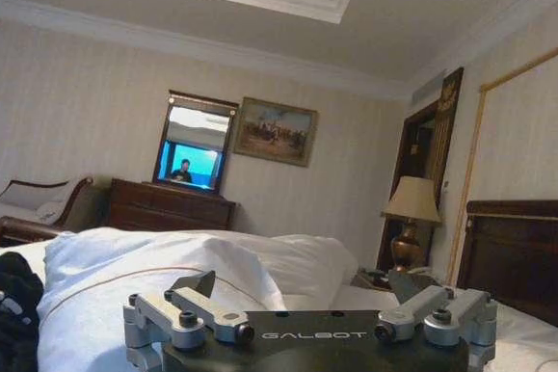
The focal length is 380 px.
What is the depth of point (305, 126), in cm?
397.5
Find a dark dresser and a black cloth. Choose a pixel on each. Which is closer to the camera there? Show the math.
Dark dresser: pixel (140, 205), depth ~ 342.2 cm
Black cloth: pixel (7, 291), depth ~ 64.5 cm
Comparison: 64.5 < 342.2
Closer: black cloth
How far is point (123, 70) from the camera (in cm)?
391.7
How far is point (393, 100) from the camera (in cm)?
401.6
